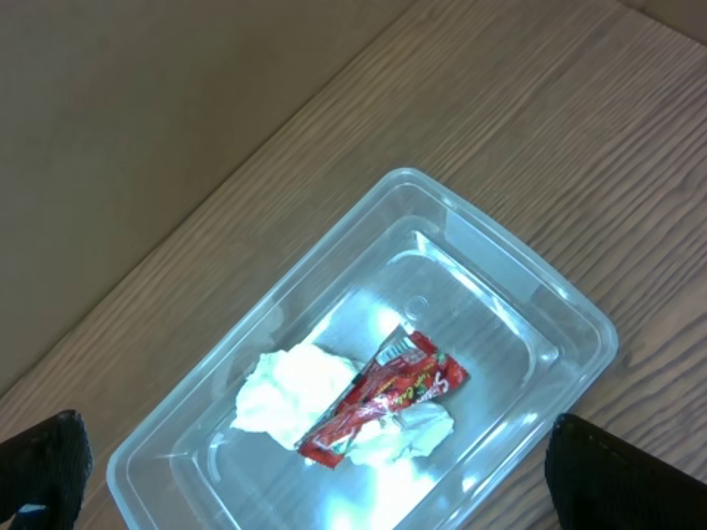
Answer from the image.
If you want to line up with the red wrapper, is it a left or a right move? right
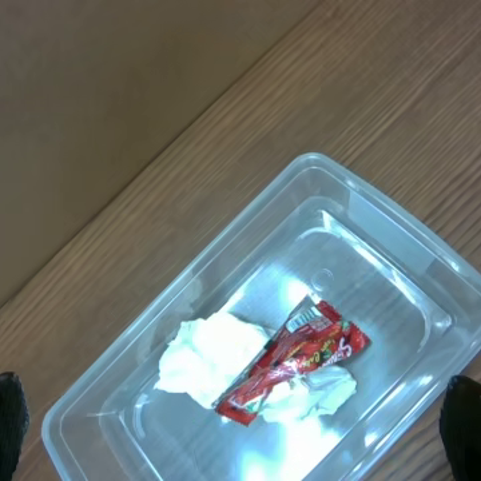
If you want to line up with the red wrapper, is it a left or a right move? right
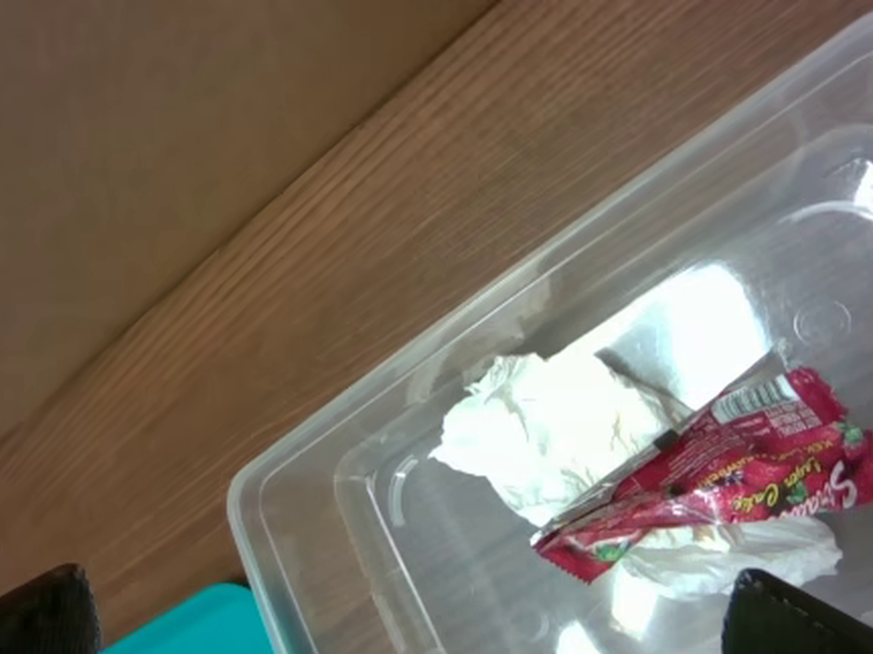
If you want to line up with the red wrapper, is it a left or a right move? right
